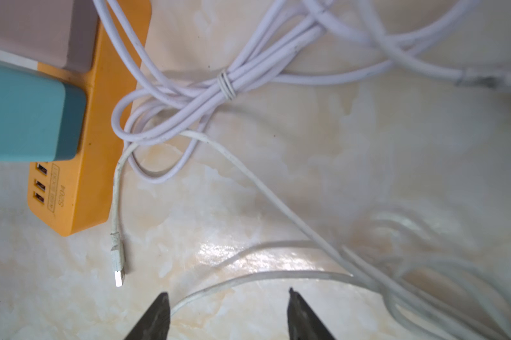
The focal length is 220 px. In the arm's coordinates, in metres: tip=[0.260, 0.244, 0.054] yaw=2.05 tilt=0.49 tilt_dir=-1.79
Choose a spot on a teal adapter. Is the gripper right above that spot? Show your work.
Teal adapter: pixel (13, 114)
Where the gripper would land: (255, 261)
Offset right in the image ≈ -0.094 m
Offset up in the image ≈ 0.078 m
Image right, in the arm's axes = (cos(yaw), sin(yaw)) = (cos(2.05), sin(2.05)) = (-0.461, 0.887)
Image up, in the arm's axes = (-sin(yaw), cos(yaw)) = (-0.887, -0.461)
Move = offset right × image right + offset up × image up = -0.094 × (-0.461, 0.887) + 0.078 × (-0.887, -0.461) = (-0.026, -0.119) m
New position = tip + move = (0.260, 0.244) + (-0.026, -0.119) = (0.234, 0.125) m
Length of the move = √((-0.026)² + (-0.119)²) = 0.122 m
Lined up (within 0.02 m)? 0.122 ≥ 0.02, so no
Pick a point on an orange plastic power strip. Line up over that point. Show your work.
Orange plastic power strip: pixel (69, 186)
Where the gripper would land: (255, 261)
Offset right in the image ≈ -0.115 m
Offset up in the image ≈ 0.042 m
Image right, in the arm's axes = (cos(yaw), sin(yaw)) = (cos(2.05), sin(2.05)) = (-0.461, 0.887)
Image up, in the arm's axes = (-sin(yaw), cos(yaw)) = (-0.887, -0.461)
Move = offset right × image right + offset up × image up = -0.115 × (-0.461, 0.887) + 0.042 × (-0.887, -0.461) = (0.016, -0.121) m
New position = tip + move = (0.260, 0.244) + (0.016, -0.121) = (0.276, 0.123) m
Length of the move = √(0.016² + (-0.121)²) = 0.122 m
Lined up before the move (within 0.02 m)? 0.122 ≥ 0.02, so no
